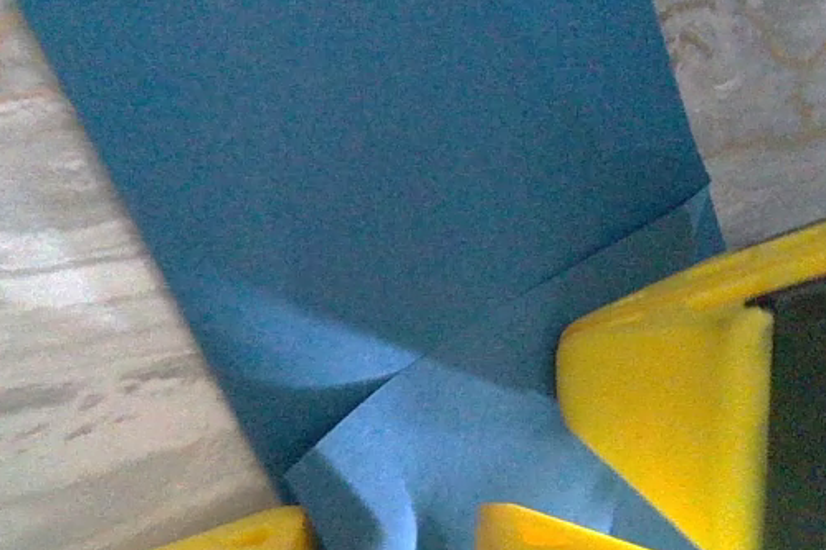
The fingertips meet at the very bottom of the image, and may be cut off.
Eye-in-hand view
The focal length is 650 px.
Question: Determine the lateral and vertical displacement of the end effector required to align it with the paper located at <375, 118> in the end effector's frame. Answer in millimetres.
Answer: left 3, then up 54

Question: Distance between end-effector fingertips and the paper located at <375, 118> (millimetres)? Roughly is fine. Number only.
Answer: 62

